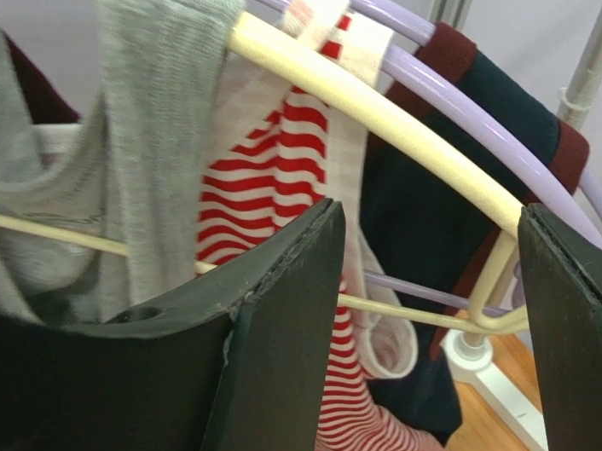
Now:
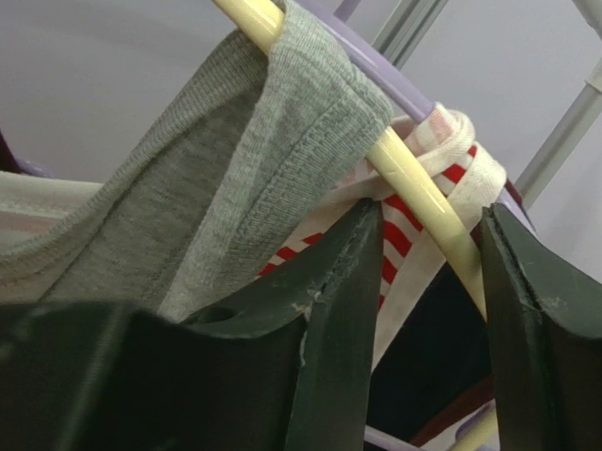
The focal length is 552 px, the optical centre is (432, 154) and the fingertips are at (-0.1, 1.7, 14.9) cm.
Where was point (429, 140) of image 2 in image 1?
[295, 24]
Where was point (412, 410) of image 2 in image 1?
[441, 259]
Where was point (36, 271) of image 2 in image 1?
[71, 189]
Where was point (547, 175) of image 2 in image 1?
out of view
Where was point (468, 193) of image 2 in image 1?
[352, 67]
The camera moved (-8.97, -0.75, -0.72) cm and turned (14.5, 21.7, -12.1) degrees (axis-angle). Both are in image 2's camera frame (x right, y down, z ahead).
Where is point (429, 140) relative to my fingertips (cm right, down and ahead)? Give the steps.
Same point in image 1: (295, 24)
Lens distortion: small
Without the rotation = (295, 24) rotated by (-14.5, -21.7, 12.1) degrees = (70, 103)
Shift in x = 70 - 429 = -359 px
Pixels from centre = 70 - 432 = -362 px
Depth = (focal length * move right - pixels from centre * move ahead) / shift = (552 * (-8.97) - (-362) * (-0.72)) / (-359) = (-4951.44 - 260.64) / (-359) = -5212.08 / (-359) = 14.5 cm
Right of the camera = (x - centre x) * depth / focal length = (429 - 432) * 14.5 / 552 = -0.1 cm
Down from the camera = (y - centre y) * depth / focal length = (140 - 154) * 14.5 / 552 = -0.4 cm
From the fingertips = (right, down, depth) - fingertips = (-0.1, -0.4, 14.5) - (-0.1, 1.7, 14.9) = (0.0, -2.1, -0.4) cm
Would closing now pinch that exact spot? maybe
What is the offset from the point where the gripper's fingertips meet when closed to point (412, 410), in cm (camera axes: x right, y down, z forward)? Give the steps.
Same point in image 1: (441, 259)
Lens distortion: small
Without the rotation = (441, 259) rotated by (-14.5, -21.7, 12.1) degrees = (170, 406)
Shift in x = 170 - 412 = -242 px
Pixels from centre = 170 - 432 = -262 px
Depth = (focal length * move right - pixels from centre * move ahead) / shift = (552 * (-8.97) - (-262) * (-0.72)) / (-242) = (-4951.44 - 188.64) / (-242) = -5140.08 / (-242) = 21.2 cm
Right of the camera = (x - centre x) * depth / focal length = (412 - 432) * 21.2 / 552 = -0.8 cm
Down from the camera = (y - centre y) * depth / focal length = (410 - 154) * 21.2 / 552 = 9.8 cm
From the fingertips = (right, down, depth) - fingertips = (-0.8, 9.8, 21.2) - (-0.1, 1.7, 14.9) = (-0.7, 8.1, 6.3) cm
Would closing now pinch that exact spot? no
